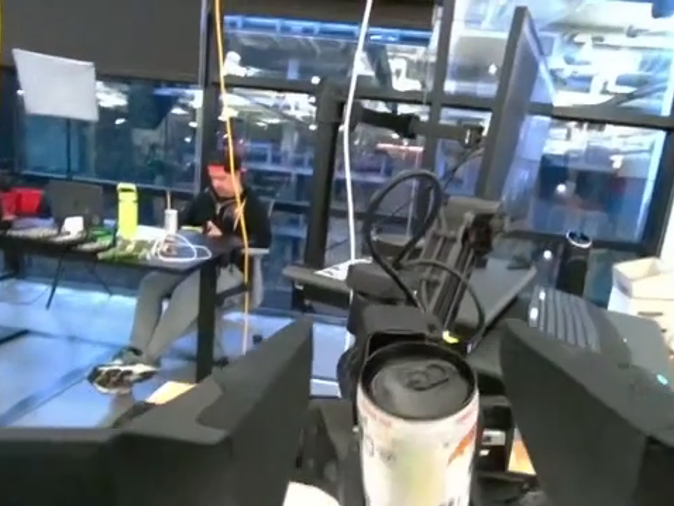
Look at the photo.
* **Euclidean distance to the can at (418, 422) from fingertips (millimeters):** 97
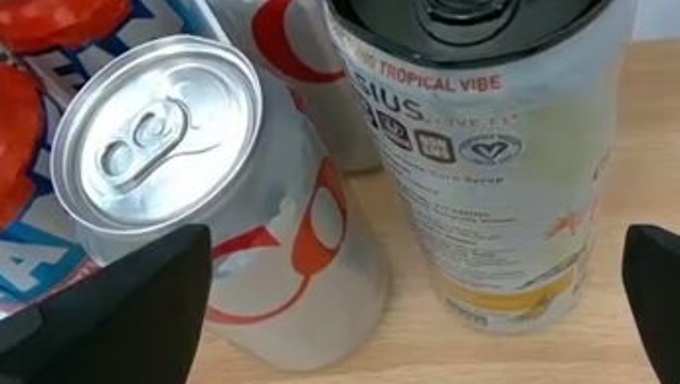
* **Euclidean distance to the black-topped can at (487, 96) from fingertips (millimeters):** 29
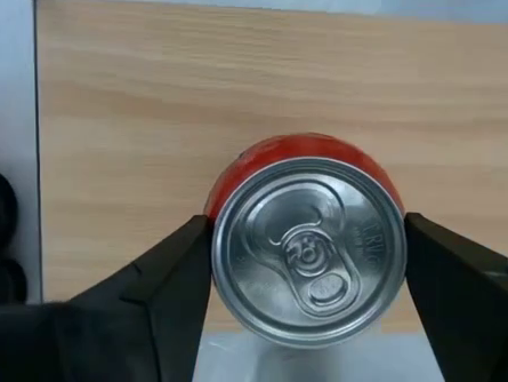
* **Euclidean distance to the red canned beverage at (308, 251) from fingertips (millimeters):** 9
